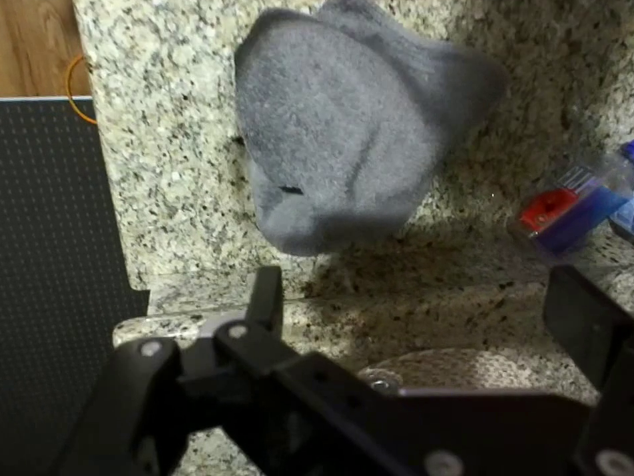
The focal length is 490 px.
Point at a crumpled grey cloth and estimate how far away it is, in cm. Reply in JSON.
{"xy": [342, 130], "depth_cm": 37.6}
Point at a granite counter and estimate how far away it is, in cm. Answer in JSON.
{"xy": [176, 162], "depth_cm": 50.1}
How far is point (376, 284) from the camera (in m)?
0.561
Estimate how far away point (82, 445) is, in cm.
8.1
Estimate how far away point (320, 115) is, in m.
0.372
